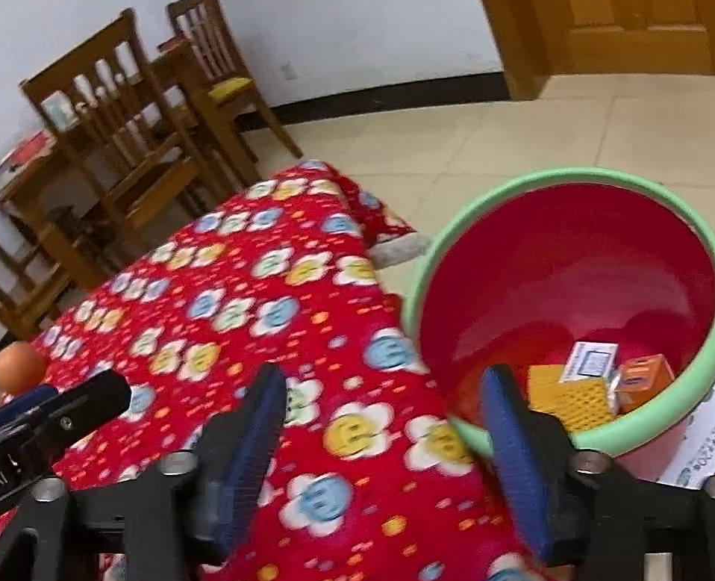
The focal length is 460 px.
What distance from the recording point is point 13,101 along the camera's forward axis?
1.84m

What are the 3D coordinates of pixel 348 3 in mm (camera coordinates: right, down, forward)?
(-52, -1167, 1628)

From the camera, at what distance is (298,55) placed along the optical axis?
2008mm

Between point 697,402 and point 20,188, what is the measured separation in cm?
146.8

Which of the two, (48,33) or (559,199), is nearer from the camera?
(559,199)

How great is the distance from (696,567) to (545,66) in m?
1.89

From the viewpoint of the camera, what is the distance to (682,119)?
109.3 cm

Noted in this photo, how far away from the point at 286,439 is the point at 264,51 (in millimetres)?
2283

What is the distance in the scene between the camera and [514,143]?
1.39 m

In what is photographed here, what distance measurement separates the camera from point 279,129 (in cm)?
191.8

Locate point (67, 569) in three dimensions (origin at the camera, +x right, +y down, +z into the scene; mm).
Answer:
(-49, 47, 55)

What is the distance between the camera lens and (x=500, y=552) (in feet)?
0.56

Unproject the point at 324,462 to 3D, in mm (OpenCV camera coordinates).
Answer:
(-19, 94, 239)

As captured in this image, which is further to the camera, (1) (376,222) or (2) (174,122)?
(2) (174,122)

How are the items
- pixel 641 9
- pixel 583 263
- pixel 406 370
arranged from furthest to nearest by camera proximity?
pixel 641 9 > pixel 583 263 > pixel 406 370

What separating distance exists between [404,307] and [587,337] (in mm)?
253

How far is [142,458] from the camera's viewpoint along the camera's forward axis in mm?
302

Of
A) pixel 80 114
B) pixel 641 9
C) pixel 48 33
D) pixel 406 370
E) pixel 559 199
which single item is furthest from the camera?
pixel 48 33

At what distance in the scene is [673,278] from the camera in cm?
31.8

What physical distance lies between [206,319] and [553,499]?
0.36 metres

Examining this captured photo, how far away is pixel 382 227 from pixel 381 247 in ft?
0.09

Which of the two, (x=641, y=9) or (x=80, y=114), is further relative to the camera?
(x=641, y=9)

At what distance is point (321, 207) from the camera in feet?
1.42
